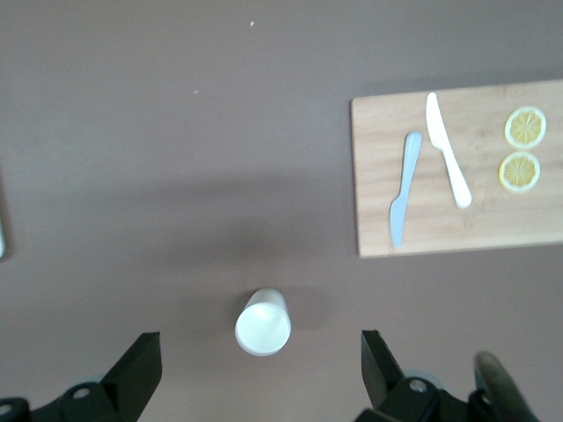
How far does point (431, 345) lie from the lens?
56.5 centimetres

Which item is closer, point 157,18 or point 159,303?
point 157,18

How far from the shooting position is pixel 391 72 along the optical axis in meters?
0.50

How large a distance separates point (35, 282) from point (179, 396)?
311 mm

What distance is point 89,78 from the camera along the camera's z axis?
19.90 inches

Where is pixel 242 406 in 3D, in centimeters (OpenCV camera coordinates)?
(-7.2, 34.2, 59.4)

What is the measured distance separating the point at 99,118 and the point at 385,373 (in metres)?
0.55

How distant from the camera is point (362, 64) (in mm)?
496

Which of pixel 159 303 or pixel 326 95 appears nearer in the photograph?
pixel 326 95

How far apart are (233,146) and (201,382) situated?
0.41 meters

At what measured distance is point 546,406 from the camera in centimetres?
57.9

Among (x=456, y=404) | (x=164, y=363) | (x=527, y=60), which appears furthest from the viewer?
(x=164, y=363)

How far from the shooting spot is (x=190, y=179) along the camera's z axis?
1.734ft

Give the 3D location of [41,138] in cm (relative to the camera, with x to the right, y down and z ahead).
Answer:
(-37.4, -11.4, 52.1)

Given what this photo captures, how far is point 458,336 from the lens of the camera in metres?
0.56

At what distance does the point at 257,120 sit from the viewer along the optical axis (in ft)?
1.68

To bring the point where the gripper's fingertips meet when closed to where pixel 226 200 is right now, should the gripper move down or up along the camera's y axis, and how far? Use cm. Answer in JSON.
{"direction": "up", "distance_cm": 7.8}

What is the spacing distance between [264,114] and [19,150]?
1.266 ft

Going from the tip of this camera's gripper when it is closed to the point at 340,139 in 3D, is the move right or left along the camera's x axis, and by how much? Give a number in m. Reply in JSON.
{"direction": "right", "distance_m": 0.097}

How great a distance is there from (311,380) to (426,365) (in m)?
0.20

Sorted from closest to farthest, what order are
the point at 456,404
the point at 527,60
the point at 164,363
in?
the point at 456,404, the point at 527,60, the point at 164,363

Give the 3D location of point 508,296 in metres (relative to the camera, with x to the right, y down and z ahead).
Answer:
(0.365, 0.137, 0.548)

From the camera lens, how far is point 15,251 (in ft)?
1.82

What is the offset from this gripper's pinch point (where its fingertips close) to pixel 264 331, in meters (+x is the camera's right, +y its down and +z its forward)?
(-0.017, 0.114, 0.333)

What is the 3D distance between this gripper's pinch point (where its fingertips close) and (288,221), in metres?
0.38

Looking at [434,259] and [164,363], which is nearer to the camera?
[434,259]

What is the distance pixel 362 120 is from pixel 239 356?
0.43 metres
